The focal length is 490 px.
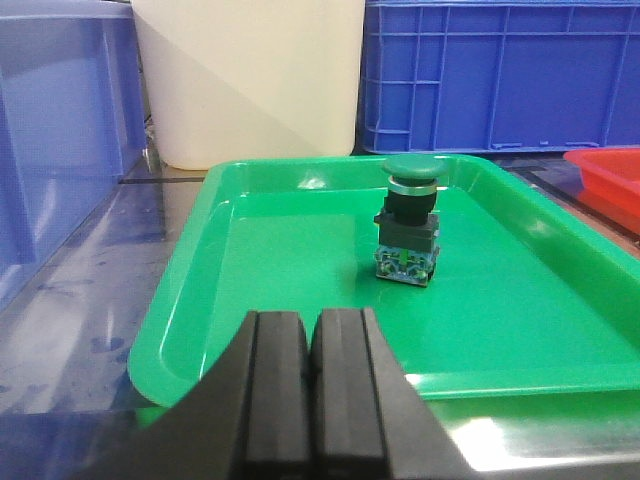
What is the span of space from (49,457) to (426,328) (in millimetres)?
182

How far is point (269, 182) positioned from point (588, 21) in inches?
15.06

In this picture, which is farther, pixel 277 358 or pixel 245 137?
pixel 245 137

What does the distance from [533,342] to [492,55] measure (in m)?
0.379

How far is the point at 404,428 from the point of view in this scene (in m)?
0.072

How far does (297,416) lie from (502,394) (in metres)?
0.127

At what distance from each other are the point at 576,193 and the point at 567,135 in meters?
0.147

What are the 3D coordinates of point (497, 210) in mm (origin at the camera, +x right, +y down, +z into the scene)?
(153, -6, 399)

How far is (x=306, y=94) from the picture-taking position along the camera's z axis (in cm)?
50.7

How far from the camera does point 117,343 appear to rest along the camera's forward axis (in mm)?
257

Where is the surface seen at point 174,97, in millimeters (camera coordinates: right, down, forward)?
(-134, -122, 499)

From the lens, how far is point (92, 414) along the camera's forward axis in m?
0.213

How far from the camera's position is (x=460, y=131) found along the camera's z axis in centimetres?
56.6

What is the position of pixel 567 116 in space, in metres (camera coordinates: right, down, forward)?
(0.296, -0.116, 0.567)

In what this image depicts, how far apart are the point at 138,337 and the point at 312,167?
282mm

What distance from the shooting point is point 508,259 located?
0.335 m

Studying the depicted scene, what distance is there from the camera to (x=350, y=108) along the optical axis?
1.758 feet

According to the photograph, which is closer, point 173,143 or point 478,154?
point 173,143

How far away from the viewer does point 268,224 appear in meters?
0.398

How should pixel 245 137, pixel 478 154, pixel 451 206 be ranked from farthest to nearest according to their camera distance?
1. pixel 478 154
2. pixel 245 137
3. pixel 451 206

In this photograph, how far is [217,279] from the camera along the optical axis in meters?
0.311

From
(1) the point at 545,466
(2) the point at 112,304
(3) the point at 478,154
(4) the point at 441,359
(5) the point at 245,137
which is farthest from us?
(3) the point at 478,154

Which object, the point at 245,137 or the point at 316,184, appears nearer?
the point at 316,184
